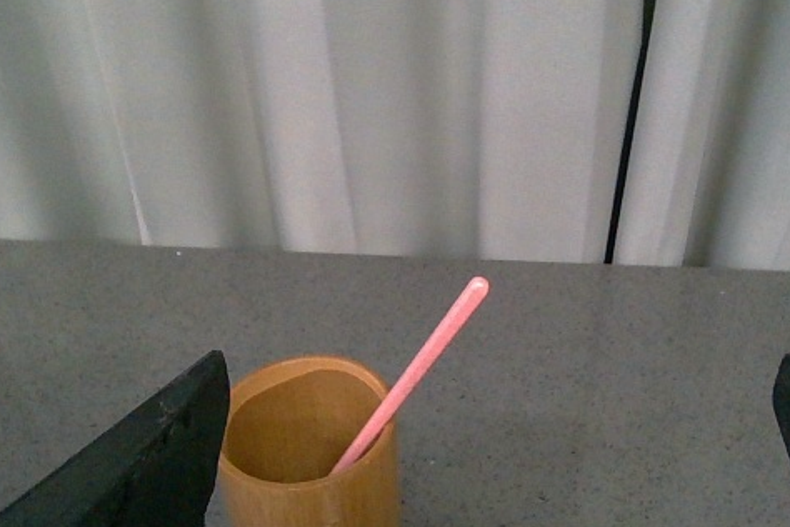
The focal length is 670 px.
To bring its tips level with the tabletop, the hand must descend 28.4 cm.
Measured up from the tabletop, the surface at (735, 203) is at 5.7 cm.
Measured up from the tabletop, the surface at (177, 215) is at 3.6 cm.
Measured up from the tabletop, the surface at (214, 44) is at 20.0 cm.
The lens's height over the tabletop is 35.4 cm.
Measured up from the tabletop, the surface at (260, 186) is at 5.1 cm.
